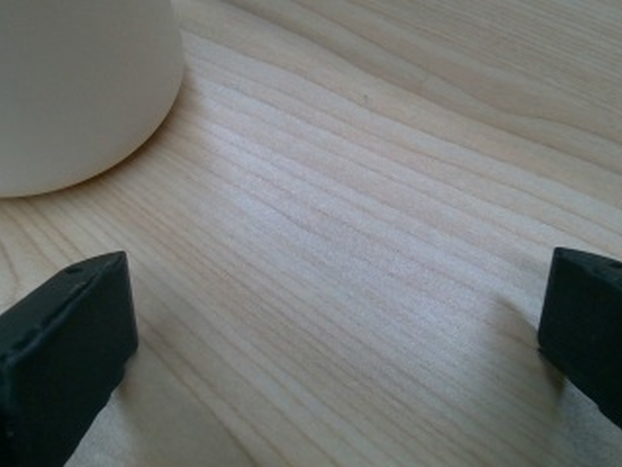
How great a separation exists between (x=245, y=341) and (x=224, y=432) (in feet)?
0.065

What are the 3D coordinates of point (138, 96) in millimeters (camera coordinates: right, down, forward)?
(-44, -35, 107)

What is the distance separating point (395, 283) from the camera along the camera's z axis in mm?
107

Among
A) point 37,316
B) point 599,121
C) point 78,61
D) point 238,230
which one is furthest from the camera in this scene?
point 599,121

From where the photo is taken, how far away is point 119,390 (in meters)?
0.093

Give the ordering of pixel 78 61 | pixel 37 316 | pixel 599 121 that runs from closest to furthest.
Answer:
pixel 37 316 < pixel 78 61 < pixel 599 121

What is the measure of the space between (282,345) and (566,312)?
0.059 m

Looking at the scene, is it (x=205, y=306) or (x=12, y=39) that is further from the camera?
(x=205, y=306)

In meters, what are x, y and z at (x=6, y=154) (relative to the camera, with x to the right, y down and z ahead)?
(-0.070, -0.018, 0.095)

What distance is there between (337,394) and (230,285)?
0.036 m

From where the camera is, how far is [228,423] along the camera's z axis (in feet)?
0.299

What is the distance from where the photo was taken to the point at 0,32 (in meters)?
0.075

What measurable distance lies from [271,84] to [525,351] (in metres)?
0.105

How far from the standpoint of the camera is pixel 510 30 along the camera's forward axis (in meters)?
0.151

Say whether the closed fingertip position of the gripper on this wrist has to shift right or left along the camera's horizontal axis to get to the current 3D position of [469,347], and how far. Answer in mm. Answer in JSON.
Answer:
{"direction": "right", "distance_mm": 31}

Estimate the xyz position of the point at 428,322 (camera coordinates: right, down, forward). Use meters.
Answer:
(0.028, 0.021, 0.103)

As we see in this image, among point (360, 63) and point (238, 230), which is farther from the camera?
point (360, 63)

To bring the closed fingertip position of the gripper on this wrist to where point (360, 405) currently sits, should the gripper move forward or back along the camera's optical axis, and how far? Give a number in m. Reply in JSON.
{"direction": "back", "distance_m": 0.019}

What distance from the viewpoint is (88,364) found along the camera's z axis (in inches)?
2.58

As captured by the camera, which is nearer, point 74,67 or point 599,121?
point 74,67

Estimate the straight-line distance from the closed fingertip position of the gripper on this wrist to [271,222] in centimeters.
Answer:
1.9

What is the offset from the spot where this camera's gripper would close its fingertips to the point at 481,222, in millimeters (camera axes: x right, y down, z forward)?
(40, -9, 3)

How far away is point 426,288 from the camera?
106 mm

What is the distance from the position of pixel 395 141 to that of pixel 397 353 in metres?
0.063

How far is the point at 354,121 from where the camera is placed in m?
0.130

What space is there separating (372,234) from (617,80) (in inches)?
4.05

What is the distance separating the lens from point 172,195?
11.6 centimetres
